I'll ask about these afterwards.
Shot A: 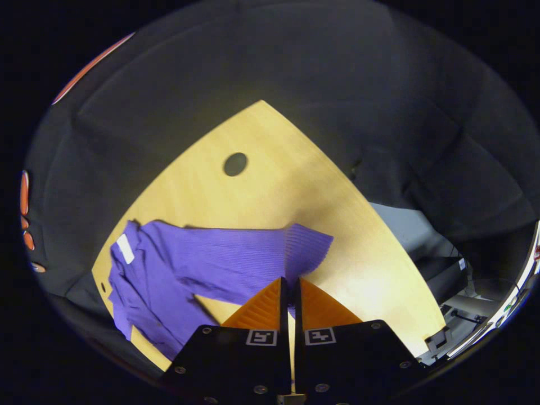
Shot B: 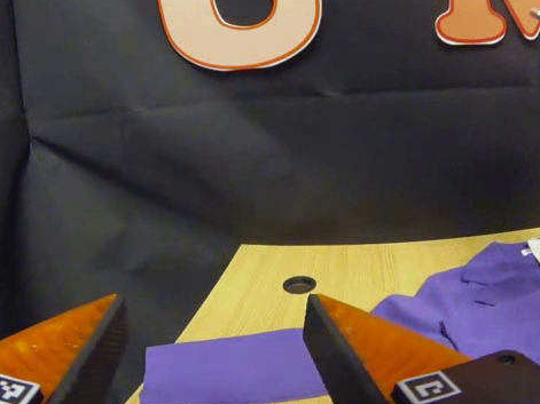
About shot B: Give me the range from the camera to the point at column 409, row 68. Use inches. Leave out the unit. 20.5
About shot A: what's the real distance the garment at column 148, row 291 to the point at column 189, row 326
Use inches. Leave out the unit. 6.1
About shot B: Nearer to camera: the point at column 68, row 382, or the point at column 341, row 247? point at column 68, row 382
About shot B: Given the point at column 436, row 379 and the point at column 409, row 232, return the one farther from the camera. point at column 409, row 232
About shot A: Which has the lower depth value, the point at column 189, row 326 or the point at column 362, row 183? point at column 189, row 326
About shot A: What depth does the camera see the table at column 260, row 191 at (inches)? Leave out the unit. 11.9
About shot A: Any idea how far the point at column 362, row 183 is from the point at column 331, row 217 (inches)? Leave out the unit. 33.8
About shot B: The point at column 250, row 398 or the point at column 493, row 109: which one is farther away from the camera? point at column 493, row 109
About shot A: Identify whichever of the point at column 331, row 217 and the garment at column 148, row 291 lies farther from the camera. garment at column 148, row 291
